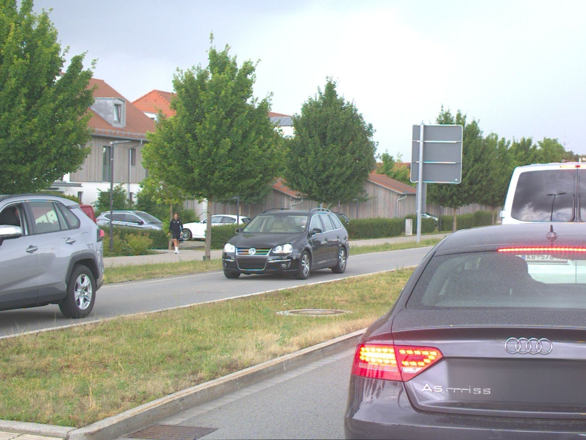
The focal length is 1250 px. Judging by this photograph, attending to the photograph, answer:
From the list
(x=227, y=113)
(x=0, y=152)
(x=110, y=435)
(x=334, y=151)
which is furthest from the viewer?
(x=334, y=151)

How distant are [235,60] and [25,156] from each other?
1396 cm

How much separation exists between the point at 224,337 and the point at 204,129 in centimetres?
2644

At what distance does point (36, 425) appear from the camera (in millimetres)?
8257

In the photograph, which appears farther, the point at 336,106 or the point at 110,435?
the point at 336,106

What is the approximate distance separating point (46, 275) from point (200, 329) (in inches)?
97.5

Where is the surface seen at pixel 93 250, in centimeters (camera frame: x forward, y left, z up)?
(1659, 263, -40)

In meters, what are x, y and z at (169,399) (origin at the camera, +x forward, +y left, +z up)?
(9.25, 0.91, -1.31)

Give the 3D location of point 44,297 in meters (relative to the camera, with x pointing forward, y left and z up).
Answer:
(15.59, 3.08, -0.96)

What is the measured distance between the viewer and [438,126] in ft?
202

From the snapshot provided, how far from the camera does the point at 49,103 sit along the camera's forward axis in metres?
28.0

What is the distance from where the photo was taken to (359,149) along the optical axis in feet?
167

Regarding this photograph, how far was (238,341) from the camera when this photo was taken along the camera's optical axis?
13256 mm

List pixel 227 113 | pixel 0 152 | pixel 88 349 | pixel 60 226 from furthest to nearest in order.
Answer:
1. pixel 227 113
2. pixel 0 152
3. pixel 60 226
4. pixel 88 349

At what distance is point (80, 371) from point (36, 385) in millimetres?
904

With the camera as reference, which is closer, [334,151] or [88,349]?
[88,349]

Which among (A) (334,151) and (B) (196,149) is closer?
(B) (196,149)

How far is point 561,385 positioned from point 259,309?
12641 mm

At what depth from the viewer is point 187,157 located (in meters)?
39.4

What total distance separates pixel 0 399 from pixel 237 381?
6.28 ft

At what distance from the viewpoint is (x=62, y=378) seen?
10.5 meters

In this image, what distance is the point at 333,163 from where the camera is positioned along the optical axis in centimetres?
5034

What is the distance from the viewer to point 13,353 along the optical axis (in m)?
11.9
